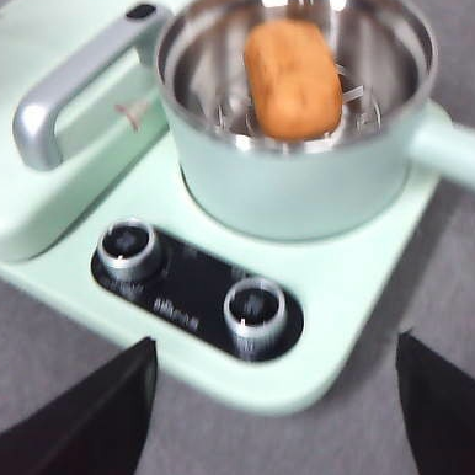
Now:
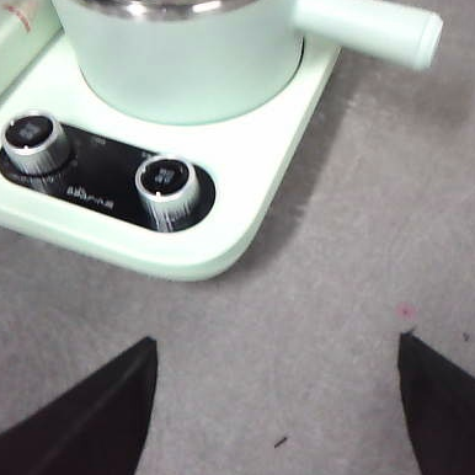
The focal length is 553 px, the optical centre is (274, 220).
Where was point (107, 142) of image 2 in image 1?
[199, 254]
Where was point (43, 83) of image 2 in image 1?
[144, 182]
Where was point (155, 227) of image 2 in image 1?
[238, 354]
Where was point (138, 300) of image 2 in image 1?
[210, 420]
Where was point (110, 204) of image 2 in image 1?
[195, 323]
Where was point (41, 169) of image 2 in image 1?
[132, 277]
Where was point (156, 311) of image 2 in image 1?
[227, 436]
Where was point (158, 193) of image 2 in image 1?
[244, 322]
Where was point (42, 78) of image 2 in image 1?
[143, 176]
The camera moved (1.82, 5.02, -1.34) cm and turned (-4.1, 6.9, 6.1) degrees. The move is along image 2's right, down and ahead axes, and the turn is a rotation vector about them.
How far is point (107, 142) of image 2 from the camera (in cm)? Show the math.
In image 1: (199, 254)
Lens distortion: small
Corrected for the turn = (199, 254) rotated by (4.1, -6.9, -6.1) degrees = (132, 226)
Shift in y = 226 − 142 = 84 px
Pixels from centre = 226 − 220 = 6 px
Depth = (focal length × move down − pixels from centre × move ahead) / shift = (553 × 5.02 − 6 × (-1.34)) / 84 = (2776.06 − (-8.04)) / 84 = 2784.1 / 84 = 33.1 cm
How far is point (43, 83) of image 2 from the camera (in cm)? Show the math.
In image 1: (144, 182)
Lens distortion: small
Corrected for the turn = (144, 182) rotated by (4.1, -6.9, -6.1) degrees = (65, 158)
Shift in y = 158 − 83 = 75 px
Pixels from centre = 158 − 220 = -62 px
Depth = (focal length × move down − pixels from centre × move ahead) / shift = (553 × 5.02 − (-62) × (-1.34)) / 75 = (2776.06 − 83.08) / 75 = 2692.98 / 75 = 35.9 cm
